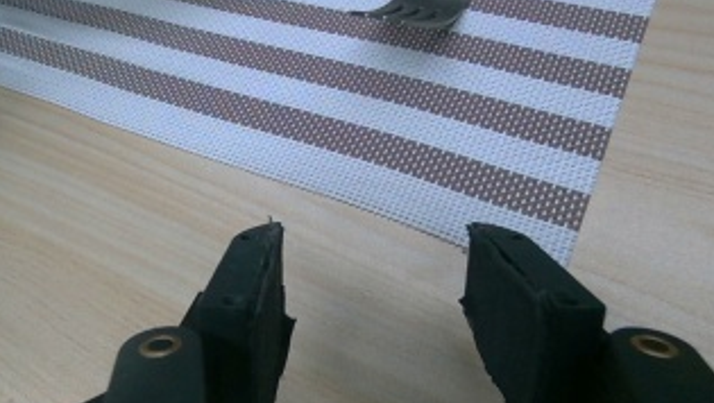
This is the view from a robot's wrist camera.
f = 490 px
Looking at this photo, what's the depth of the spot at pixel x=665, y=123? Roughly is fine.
The spot at pixel x=665, y=123 sits about 14 cm away.
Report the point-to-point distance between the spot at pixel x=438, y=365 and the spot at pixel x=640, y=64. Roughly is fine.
I get 11 cm.
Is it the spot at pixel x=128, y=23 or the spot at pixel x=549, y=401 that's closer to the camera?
The spot at pixel x=549, y=401 is closer.
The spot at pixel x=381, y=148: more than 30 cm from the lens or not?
No.
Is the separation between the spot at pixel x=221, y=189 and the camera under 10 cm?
No.
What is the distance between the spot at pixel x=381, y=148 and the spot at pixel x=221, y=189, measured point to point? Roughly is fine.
5 cm
